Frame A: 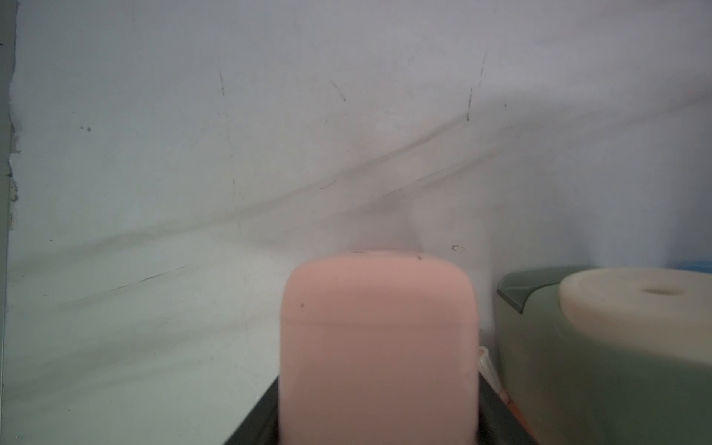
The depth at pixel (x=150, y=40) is 130 mm.
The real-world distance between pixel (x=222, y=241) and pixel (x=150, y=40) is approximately 105 mm.
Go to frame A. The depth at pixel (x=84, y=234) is 139 mm.
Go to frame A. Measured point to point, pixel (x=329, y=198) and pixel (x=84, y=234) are 140 mm apart.
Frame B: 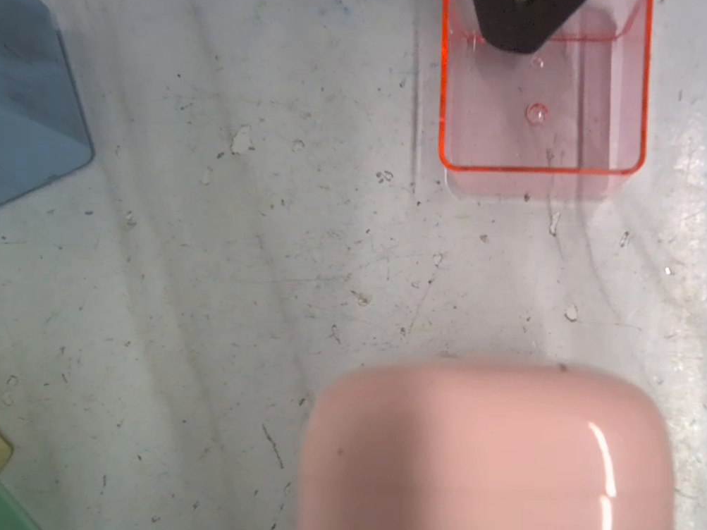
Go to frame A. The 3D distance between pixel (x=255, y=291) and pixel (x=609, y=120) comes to 196 mm.
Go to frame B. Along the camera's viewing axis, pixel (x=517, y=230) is 132 mm out.
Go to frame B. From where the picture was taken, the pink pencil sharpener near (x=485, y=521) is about 54 mm away.
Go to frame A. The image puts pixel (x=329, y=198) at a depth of 131 mm.
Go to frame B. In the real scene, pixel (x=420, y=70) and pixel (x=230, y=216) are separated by 71 mm, point to point.
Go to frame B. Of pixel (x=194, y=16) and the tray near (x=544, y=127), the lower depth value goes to the tray near (x=544, y=127).
